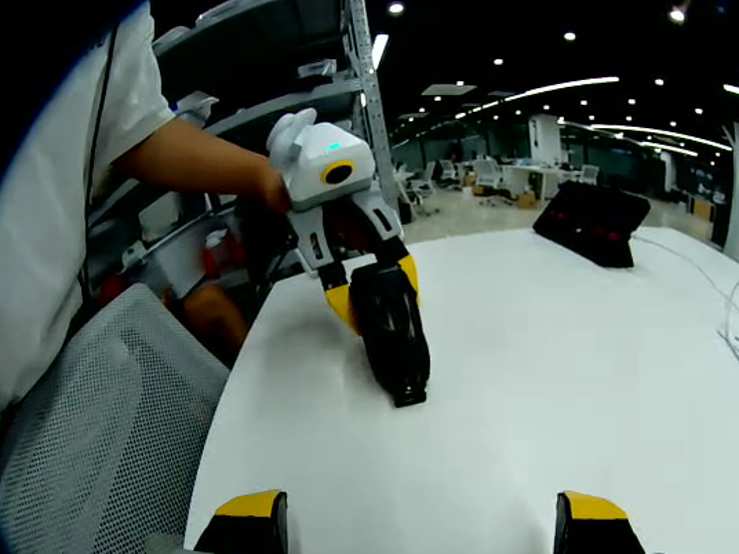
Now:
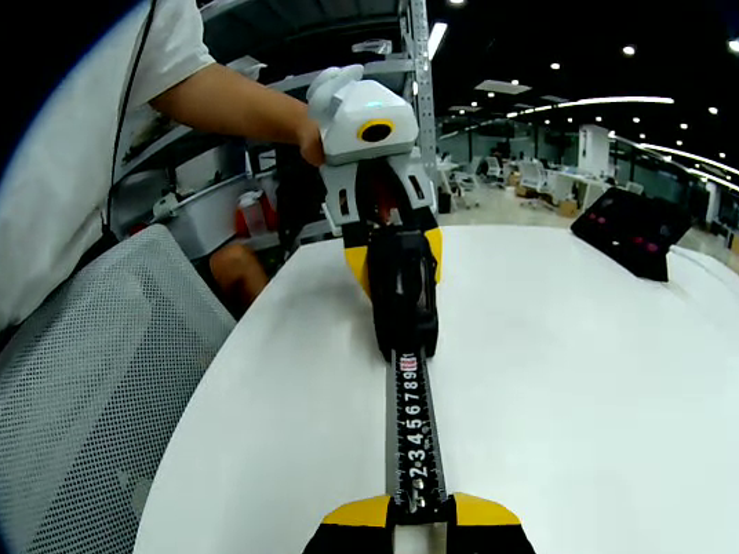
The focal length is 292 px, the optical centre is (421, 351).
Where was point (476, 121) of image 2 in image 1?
[426, 127]
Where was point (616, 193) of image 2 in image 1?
[573, 187]
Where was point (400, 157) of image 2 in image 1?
[362, 193]
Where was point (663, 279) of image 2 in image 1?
[628, 264]
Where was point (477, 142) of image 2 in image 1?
[429, 147]
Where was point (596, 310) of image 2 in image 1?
[568, 308]
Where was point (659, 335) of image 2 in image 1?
[631, 321]
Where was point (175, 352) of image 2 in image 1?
[174, 405]
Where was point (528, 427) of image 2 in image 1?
[521, 430]
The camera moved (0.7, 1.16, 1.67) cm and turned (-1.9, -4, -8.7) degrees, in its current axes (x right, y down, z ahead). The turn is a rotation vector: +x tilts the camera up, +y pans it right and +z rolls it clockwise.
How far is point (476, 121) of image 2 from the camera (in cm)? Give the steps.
Same point in image 1: (426, 127)
Lens distortion: too large to triangulate
Depth ≈ 410.6 cm
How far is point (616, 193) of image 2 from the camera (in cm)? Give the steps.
Same point in image 1: (573, 187)
Lens distortion: too large to triangulate
Depth ≈ 40.3 cm
